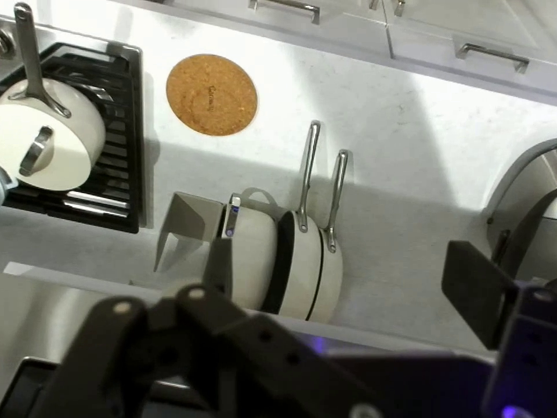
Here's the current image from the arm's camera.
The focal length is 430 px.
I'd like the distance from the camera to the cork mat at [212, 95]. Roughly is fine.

33 in

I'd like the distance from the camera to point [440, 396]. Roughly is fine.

3 in

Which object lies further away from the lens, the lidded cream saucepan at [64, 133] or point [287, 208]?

point [287, 208]

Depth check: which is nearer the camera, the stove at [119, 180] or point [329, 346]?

point [329, 346]

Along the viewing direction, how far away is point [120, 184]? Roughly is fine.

40 in

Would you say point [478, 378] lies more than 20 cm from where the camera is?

nope

